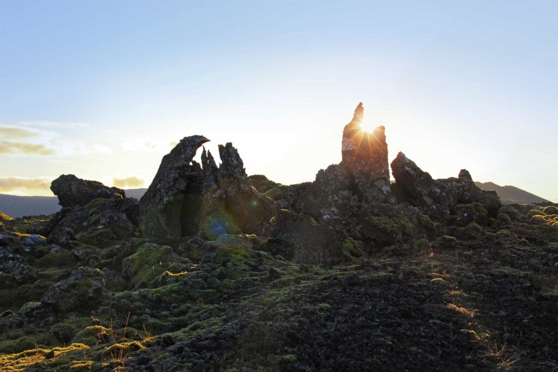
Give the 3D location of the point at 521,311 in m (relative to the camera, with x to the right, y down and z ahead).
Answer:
(11.86, 6.13, 18.31)

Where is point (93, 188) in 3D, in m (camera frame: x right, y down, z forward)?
(-32.88, 0.39, 66.50)

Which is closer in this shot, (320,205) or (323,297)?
(323,297)

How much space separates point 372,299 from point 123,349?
39.5 ft

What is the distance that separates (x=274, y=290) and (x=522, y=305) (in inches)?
517

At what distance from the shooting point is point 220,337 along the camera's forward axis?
50.0 feet

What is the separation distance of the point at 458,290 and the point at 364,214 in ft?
65.8

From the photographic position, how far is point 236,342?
1459 centimetres

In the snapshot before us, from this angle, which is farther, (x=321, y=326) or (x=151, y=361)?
(x=321, y=326)

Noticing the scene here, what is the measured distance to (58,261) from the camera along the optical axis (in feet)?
106

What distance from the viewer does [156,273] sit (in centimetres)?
2719

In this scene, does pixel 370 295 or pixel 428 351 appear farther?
pixel 370 295

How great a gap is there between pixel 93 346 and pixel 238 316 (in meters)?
6.33

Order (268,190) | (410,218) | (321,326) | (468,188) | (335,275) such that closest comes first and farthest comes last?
(321,326) → (335,275) → (410,218) → (468,188) → (268,190)

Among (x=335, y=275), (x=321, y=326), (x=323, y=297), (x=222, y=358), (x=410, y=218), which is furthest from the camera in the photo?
(x=410, y=218)

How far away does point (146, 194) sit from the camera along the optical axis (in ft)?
167

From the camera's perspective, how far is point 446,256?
102 ft

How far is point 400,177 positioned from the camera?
55125mm

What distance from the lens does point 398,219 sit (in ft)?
133

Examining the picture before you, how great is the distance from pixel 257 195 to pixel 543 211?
45.0 m

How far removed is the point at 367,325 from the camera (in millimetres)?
16031

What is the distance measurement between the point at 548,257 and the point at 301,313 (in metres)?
23.1

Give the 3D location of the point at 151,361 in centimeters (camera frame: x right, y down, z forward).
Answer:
(-454, 628, 1334)
